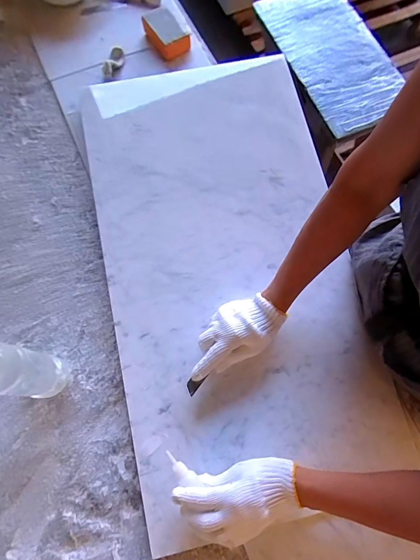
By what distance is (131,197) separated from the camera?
1.971 ft

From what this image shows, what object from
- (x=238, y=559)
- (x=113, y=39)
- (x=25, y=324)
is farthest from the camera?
(x=113, y=39)

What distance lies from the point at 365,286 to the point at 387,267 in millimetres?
47

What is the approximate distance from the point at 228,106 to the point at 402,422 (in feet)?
2.020

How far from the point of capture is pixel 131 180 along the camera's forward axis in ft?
2.011

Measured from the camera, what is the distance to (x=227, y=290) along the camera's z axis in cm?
53.6

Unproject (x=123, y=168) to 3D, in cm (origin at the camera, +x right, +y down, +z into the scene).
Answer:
(-14.6, -18.7, 62.1)

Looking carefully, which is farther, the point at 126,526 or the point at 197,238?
the point at 197,238

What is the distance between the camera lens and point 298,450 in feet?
1.439

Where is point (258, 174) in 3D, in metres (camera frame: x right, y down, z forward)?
(0.090, -0.181, 0.609)

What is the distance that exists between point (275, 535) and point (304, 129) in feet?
2.172

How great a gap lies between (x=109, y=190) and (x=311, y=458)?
539 millimetres

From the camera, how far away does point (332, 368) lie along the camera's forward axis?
1.574 feet

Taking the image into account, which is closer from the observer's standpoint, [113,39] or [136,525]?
[136,525]

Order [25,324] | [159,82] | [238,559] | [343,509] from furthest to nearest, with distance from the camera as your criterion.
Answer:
1. [159,82]
2. [25,324]
3. [238,559]
4. [343,509]

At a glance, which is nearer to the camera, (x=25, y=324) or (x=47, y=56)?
(x=25, y=324)

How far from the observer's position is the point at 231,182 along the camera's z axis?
60.6 centimetres

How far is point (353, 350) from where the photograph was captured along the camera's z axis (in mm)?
486

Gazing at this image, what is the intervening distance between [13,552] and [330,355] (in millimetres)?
539

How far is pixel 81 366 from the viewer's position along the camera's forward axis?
527 mm

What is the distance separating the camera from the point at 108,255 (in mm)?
567

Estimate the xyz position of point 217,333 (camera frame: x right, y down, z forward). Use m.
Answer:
(0.012, 0.078, 0.458)

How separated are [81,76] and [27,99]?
0.118 m
